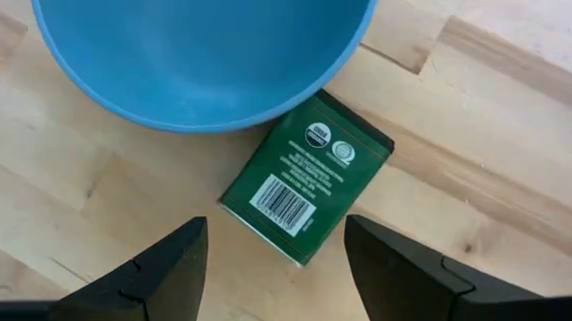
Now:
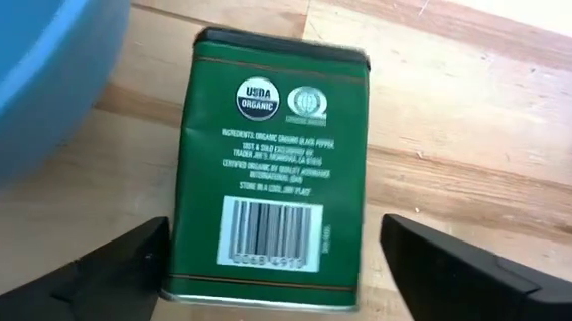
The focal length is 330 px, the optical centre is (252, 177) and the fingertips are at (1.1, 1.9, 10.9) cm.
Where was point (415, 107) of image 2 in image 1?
[492, 133]
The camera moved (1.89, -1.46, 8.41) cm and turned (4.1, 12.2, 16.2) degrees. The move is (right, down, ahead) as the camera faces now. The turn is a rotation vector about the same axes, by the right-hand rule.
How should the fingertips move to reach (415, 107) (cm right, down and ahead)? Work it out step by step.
In image 1: (492, 133)
Lens distortion: small, but the shift is too small to rely on once the turn is undone
Depth by eye ~ 14.2 cm
Right of the camera = (x - centre x) * depth / focal length = (415 - 252) * 14.2 / 330 = 7.0 cm
Down from the camera = (y - centre y) * depth / focal length = (107 - 177) * 14.2 / 330 = -3.0 cm
Offset = (right, down, depth) - fingertips = (7.0, -3.0, 14.2) - (1.1, 1.9, 10.9) = (5.9, -4.9, 3.3) cm
If I closed now, would that point be between the fingertips? no
